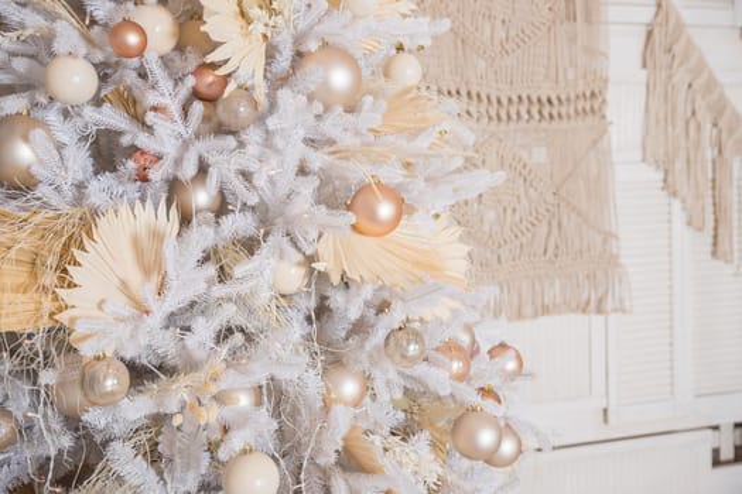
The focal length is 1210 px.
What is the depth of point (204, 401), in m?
1.557
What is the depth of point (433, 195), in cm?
171.2
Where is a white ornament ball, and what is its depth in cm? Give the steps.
Pixel: (71, 79)
Endpoints: (47, 68), (96, 91)
Span in pixels = sqrt((96 - 47)^2 + (91 - 68)^2) = 54 px
Physical span ≈ 7.1 cm
Distance from the camera = focal length * physical span / span in pixels = 1210 * 7.1 / 54 = 159.1 cm
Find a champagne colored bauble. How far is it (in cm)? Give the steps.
Pixel: (69, 390)
Endpoints: (69, 356), (71, 417)
Span in pixels = sqrt((71 - 69)^2 + (417 - 356)^2) = 61 px
Physical span ≈ 7.9 cm
Distance from the camera = focal length * physical span / span in pixels = 1210 * 7.9 / 61 = 156.7 cm
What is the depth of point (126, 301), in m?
1.545
